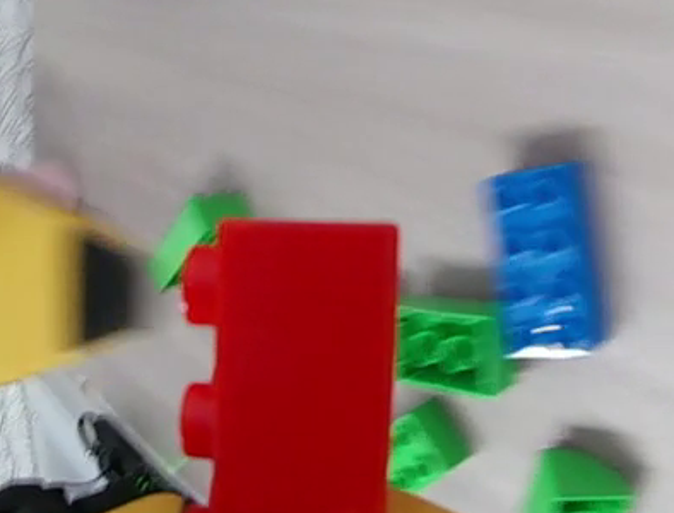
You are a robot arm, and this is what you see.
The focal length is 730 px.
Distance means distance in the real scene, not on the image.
The point at (288, 47) lies at a distance from the point at (633, 305) of about 19 centimeters.
The point at (336, 9) lies at a distance from the point at (221, 142) of about 11 centimeters.
The point at (201, 438) lies at a distance from the point at (455, 298) of about 21 centimeters.
The point at (201, 438) sits 8 centimeters from the camera.
With the point at (455, 298) set to zero depth, the point at (288, 47) sits at 4 centimeters.
The point at (633, 305) is at a depth of 23 centimeters.
The point at (527, 505) appears at a camera distance of 26 centimeters.
